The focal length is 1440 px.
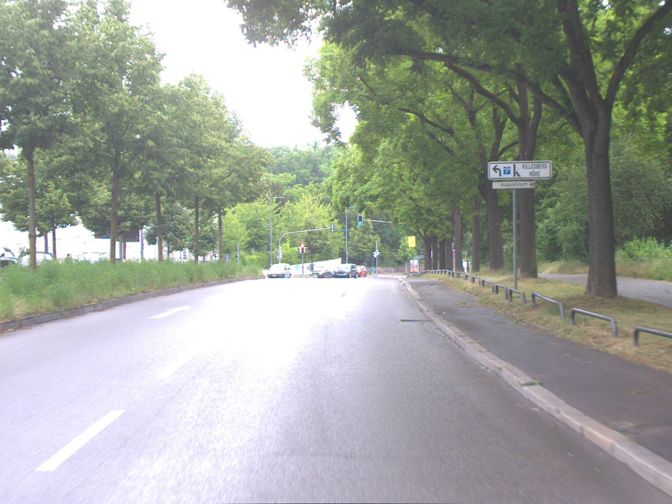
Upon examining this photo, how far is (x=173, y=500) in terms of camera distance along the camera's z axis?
26.7ft

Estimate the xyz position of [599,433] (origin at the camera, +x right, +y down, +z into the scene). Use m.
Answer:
(1.90, 1.30, 10.37)

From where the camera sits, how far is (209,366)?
16.2 m

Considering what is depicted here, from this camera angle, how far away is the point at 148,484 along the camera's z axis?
867 centimetres

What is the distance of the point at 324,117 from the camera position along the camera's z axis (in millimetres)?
45361

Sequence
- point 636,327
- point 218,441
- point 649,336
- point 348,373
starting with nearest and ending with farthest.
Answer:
1. point 218,441
2. point 348,373
3. point 649,336
4. point 636,327

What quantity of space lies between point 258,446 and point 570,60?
45.5ft

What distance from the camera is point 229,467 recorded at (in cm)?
922

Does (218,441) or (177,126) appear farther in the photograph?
(177,126)

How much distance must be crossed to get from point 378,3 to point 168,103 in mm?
16478

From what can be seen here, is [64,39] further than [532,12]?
Yes

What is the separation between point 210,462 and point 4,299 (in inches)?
569

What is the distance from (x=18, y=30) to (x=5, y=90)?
1217mm

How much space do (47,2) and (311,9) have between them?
5.39m

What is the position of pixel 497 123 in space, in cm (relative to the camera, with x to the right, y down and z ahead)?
(580, -458, 5162)

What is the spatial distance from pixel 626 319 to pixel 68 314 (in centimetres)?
1014

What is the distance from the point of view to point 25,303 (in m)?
23.7

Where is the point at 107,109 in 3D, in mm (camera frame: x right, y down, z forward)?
(-4946, -3066, 31079)

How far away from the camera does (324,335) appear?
69.2ft

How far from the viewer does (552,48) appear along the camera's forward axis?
21.0 meters

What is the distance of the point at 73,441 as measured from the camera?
10.3 metres

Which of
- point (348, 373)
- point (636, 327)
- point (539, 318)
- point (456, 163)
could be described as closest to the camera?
point (348, 373)

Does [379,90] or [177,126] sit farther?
[379,90]
